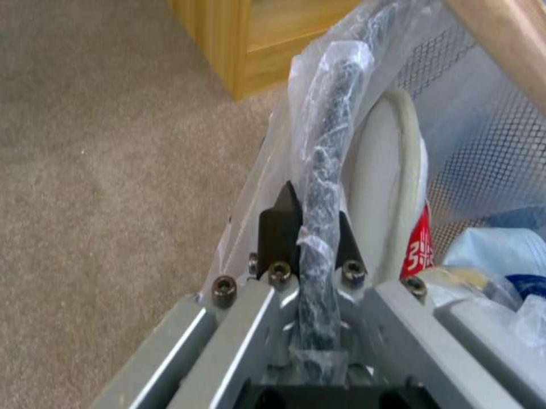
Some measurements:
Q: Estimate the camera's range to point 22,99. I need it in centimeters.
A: 50.5 cm
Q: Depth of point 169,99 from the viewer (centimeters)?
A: 56.9 cm
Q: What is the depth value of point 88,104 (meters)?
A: 0.526 m
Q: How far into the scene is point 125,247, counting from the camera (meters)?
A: 0.408 m
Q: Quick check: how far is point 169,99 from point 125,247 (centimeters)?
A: 26.6 cm
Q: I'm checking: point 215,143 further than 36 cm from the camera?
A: yes
